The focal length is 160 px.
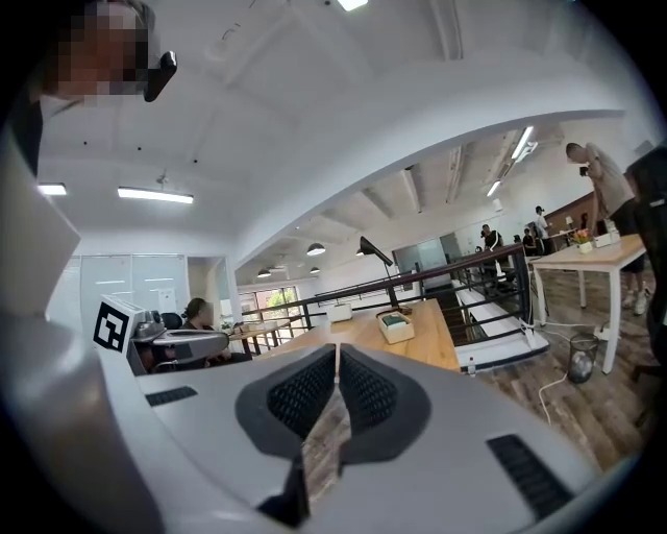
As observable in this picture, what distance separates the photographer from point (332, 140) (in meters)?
1.905

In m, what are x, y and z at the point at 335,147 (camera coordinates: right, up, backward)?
(-0.008, 1.678, -1.885)

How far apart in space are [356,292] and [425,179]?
4.429 m

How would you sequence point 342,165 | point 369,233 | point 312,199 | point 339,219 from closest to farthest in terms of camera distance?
point 342,165
point 312,199
point 339,219
point 369,233

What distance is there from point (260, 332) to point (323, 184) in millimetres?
2072

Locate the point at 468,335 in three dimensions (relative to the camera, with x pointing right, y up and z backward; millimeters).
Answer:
(2679, -1348, -2500)

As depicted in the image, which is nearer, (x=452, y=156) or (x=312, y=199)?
(x=312, y=199)

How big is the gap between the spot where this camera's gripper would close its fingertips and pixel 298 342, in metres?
1.024

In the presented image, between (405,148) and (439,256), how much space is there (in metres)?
5.655

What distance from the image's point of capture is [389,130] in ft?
4.769

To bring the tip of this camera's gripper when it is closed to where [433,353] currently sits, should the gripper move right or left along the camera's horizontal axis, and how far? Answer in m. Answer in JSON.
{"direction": "right", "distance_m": 0.347}

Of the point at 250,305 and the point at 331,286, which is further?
the point at 331,286

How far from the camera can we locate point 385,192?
4.758 meters

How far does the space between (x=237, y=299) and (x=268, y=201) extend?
2339 mm

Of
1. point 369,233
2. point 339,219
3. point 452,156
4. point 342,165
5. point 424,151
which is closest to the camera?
point 424,151

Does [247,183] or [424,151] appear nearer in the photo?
[424,151]

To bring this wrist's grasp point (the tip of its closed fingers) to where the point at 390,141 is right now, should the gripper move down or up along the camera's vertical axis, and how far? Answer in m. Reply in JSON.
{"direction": "up", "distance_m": 1.492}

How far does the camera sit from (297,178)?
2.292m

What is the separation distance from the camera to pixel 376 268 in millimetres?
6606

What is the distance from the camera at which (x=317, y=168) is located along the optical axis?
6.761 ft

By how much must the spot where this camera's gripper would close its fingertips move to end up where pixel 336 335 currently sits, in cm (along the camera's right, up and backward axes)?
(1.0, -38.3, -88.2)

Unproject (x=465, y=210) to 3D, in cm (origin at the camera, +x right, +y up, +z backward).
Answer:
(492.0, 221.6, -482.1)

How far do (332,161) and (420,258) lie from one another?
18.596 feet

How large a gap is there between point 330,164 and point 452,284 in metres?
5.684

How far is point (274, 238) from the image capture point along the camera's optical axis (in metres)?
2.718

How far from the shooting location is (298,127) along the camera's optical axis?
2161 mm

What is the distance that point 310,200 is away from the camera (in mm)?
2110
